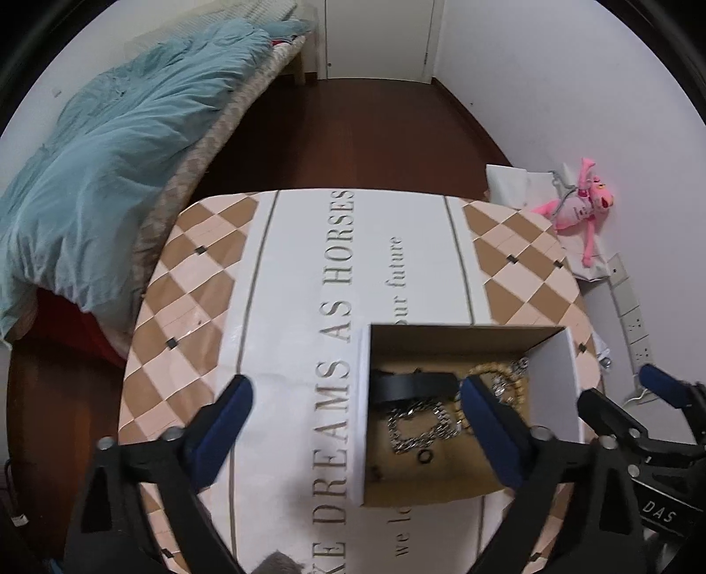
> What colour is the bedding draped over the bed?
light blue
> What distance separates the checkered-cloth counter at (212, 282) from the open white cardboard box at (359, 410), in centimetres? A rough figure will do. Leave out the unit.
22
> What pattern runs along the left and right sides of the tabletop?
brown and cream diamonds
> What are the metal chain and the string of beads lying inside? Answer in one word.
box
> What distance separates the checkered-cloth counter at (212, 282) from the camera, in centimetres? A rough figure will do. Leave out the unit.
27
